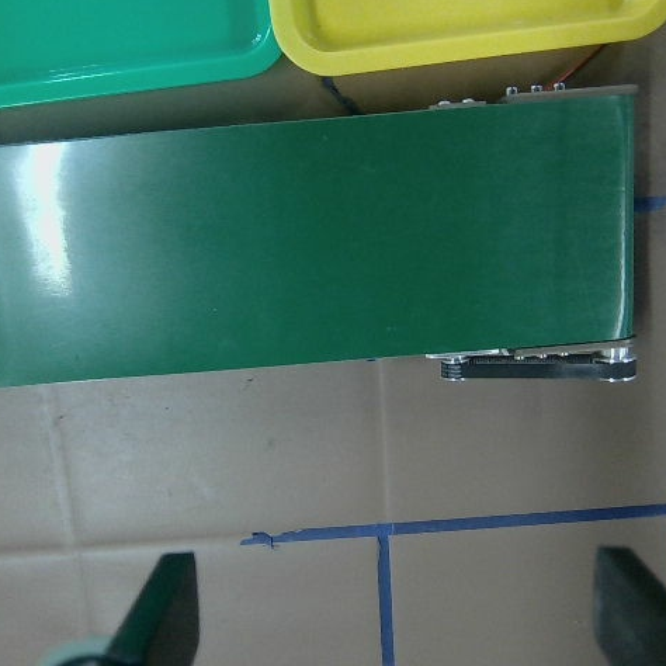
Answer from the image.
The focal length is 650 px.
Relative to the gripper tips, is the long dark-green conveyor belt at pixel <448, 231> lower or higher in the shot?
higher

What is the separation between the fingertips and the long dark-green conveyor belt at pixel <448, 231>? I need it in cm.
26.9

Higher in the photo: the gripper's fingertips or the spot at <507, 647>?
the gripper's fingertips

